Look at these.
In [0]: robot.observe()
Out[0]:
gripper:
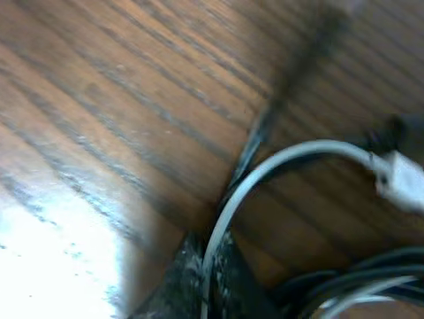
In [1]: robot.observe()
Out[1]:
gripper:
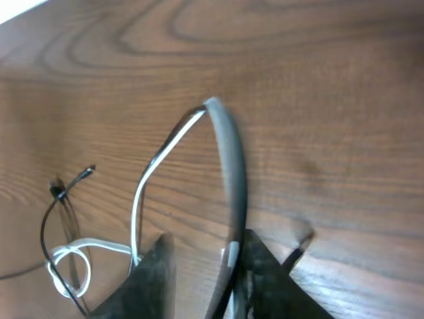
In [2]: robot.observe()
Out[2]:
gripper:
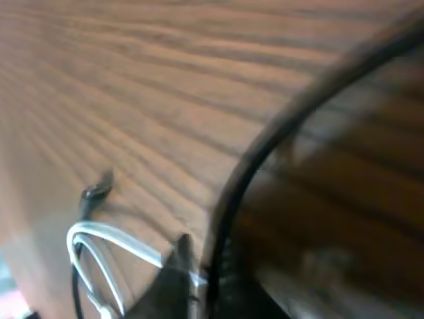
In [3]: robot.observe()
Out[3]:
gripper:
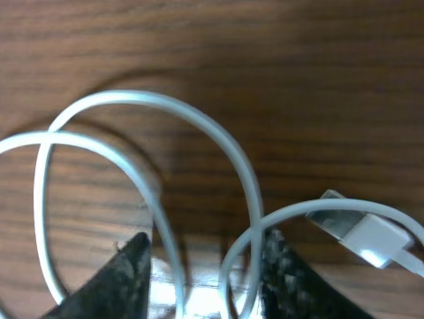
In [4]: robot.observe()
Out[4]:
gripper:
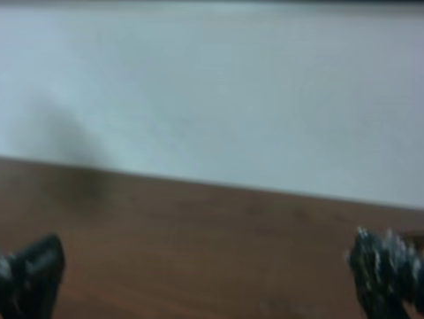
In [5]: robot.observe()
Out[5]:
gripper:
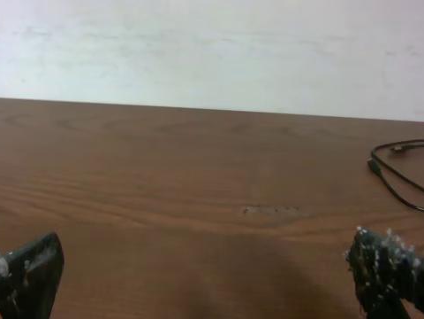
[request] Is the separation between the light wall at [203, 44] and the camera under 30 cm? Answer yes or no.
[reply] no
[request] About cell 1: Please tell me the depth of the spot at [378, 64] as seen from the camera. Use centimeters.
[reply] 21.8 cm from the camera.
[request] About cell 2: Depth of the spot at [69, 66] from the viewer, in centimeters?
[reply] Estimated at 14.1 cm.
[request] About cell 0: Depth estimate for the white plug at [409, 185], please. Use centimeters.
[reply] Roughly 9.9 cm from the viewpoint.
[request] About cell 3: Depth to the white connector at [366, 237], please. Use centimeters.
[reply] I'd estimate 9.2 cm.
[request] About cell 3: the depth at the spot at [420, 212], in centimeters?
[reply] About 8.8 cm from the camera.
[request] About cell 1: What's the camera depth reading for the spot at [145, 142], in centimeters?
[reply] Approximately 34.0 cm.
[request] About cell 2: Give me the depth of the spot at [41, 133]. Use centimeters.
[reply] Somewhere near 20.1 cm.
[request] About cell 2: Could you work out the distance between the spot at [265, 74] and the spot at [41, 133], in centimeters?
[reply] 18.8 cm
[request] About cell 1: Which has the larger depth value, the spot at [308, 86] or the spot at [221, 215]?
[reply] The spot at [221, 215] is deeper.
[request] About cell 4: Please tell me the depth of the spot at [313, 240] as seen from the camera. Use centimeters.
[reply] That's 49.7 cm.
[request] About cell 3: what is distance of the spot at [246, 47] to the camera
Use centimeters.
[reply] It's 8.9 cm away.
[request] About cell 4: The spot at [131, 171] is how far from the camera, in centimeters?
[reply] Roughly 69.0 cm.
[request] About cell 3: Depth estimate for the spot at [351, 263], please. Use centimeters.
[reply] I'd say 9.4 cm.
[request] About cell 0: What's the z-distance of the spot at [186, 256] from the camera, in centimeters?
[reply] That's 8.0 cm.
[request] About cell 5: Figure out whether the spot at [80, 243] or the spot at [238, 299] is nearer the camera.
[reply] Closer: the spot at [238, 299]
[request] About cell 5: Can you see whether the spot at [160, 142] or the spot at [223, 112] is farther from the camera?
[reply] I think the spot at [223, 112].
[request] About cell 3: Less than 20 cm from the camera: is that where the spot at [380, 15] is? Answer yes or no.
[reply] yes
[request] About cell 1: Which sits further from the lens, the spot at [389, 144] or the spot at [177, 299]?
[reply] I think the spot at [177, 299].
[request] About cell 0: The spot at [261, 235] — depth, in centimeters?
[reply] Roughly 10.1 cm from the viewpoint.
